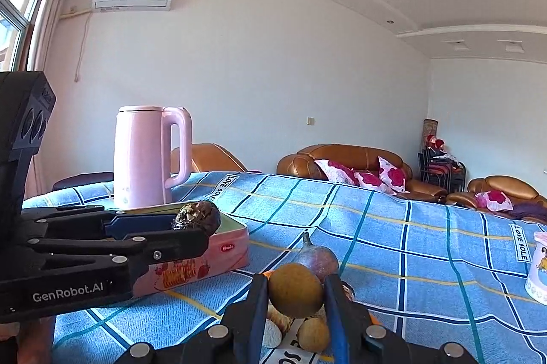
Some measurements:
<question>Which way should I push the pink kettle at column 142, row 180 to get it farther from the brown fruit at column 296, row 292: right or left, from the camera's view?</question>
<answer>left</answer>
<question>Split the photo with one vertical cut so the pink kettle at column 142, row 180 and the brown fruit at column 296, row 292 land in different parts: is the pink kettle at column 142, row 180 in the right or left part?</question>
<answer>left</answer>
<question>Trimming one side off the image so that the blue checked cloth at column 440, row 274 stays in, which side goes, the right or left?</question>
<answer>left</answer>
